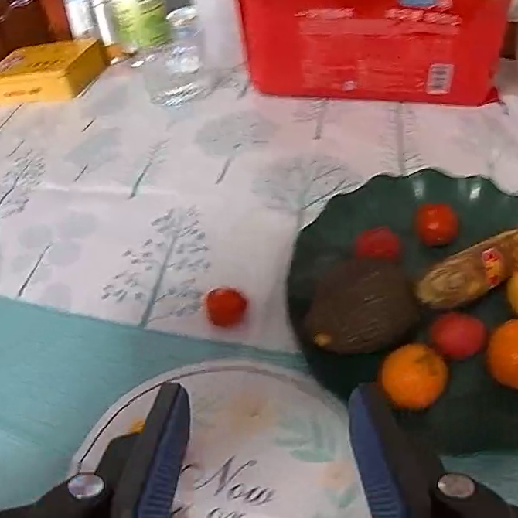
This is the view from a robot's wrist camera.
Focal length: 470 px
Do you know how wide the dark brown rough fruit at pixel <363, 311> is? Answer: 6.5 cm or so.
Camera distance of the dark brown rough fruit at pixel <363, 311>? Answer: It's about 27.1 cm away.
How far apart are the small red tomato at pixel <458, 335> and the dark brown rough fruit at pixel <363, 311> in real space, point to point? Answer: Best guess: 6.2 cm.
Need depth of the dark green plate at pixel <475, 415> from the camera. Answer: 26.4 cm, roughly.
